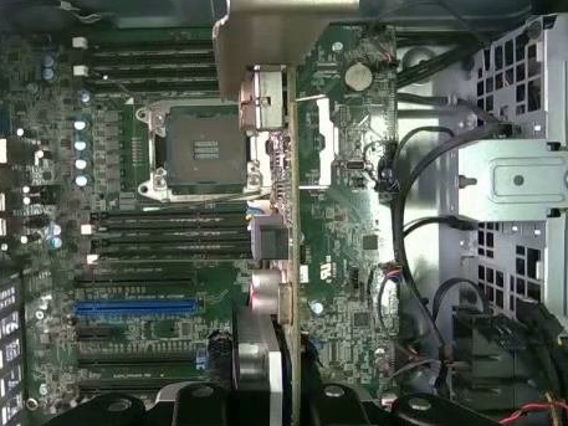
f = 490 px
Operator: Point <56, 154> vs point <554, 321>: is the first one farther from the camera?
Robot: Yes
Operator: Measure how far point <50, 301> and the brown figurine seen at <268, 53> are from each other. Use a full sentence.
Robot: I don't see the brown figurine anywhere in the frame.
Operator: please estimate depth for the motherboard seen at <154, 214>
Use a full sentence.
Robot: The photo places the motherboard seen at <154, 214> at a depth of 0.358m.
